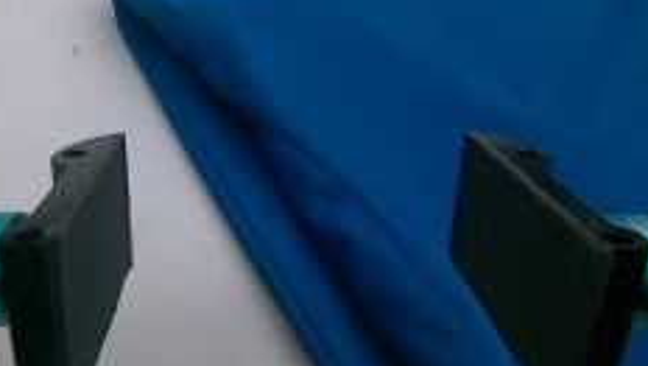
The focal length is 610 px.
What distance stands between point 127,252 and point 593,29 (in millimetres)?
237

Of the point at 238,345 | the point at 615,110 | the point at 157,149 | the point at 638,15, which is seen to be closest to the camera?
the point at 238,345

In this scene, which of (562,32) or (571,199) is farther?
(562,32)

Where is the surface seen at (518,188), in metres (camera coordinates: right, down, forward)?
(0.029, 0.001, 0.096)

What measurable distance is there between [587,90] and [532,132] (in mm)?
43

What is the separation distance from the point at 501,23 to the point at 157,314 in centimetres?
18.5

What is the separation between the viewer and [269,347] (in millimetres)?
143

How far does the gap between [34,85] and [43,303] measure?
0.12 meters

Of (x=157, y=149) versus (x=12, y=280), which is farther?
(x=157, y=149)

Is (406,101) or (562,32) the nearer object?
(406,101)

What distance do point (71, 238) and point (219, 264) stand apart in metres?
0.08

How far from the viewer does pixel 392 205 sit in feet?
0.58

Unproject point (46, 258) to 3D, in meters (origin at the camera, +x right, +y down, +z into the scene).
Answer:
(-0.033, 0.009, 0.068)

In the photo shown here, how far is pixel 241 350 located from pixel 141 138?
6.6cm

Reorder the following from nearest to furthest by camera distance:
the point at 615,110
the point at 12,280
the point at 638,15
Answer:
the point at 12,280, the point at 615,110, the point at 638,15

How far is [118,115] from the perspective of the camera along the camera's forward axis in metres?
0.17

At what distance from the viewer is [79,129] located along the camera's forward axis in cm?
16.1

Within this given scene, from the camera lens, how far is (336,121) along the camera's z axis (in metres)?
0.19

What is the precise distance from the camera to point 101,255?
0.289 ft

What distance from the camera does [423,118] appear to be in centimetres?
20.6

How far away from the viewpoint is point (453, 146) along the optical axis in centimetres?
20.3

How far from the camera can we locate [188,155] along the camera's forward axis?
169 millimetres

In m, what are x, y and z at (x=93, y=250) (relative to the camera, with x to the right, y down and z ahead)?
(-0.033, 0.010, 0.084)
